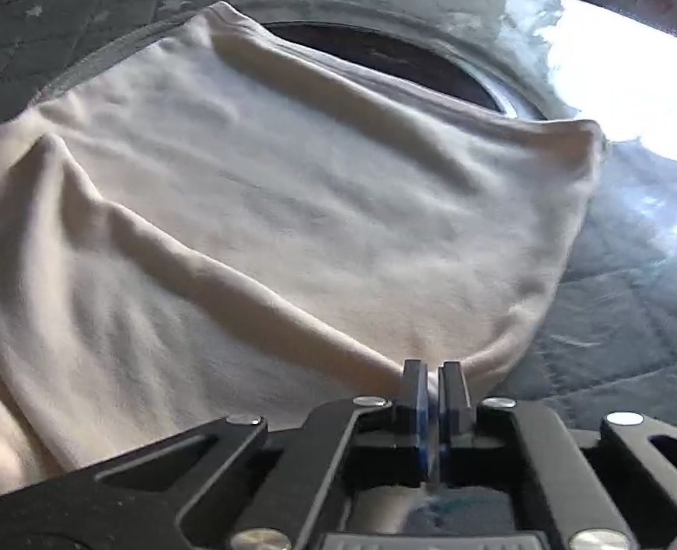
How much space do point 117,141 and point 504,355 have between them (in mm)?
221

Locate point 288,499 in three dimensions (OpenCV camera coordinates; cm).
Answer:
(-0.7, 2.8, 6.9)

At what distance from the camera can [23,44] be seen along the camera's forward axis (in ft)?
1.197

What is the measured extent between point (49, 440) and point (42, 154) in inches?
5.50

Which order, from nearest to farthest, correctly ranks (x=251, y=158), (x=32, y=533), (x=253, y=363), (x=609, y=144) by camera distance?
1. (x=32, y=533)
2. (x=253, y=363)
3. (x=251, y=158)
4. (x=609, y=144)

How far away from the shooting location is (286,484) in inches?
2.85

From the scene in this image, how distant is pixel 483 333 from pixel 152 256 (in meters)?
0.130

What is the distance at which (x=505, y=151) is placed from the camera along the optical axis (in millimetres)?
294

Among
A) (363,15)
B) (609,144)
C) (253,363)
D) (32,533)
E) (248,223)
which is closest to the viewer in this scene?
(32,533)

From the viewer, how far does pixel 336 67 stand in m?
0.341

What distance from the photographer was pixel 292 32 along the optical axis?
38.6 centimetres

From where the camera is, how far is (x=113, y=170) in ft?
0.879

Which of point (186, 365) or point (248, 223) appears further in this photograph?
point (248, 223)

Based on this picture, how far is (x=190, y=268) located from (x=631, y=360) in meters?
0.175

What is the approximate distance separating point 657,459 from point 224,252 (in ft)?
0.637

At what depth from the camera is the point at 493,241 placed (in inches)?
9.65

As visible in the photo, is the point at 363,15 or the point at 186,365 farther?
the point at 363,15

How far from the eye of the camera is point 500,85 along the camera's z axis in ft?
1.152

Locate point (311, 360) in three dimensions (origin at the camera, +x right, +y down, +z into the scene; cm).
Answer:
(-0.9, 2.7, 18.2)

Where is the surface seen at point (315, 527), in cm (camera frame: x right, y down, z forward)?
(-0.4, 3.0, 6.4)

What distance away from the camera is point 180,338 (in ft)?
0.642

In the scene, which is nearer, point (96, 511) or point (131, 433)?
point (96, 511)

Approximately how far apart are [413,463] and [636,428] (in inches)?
1.45
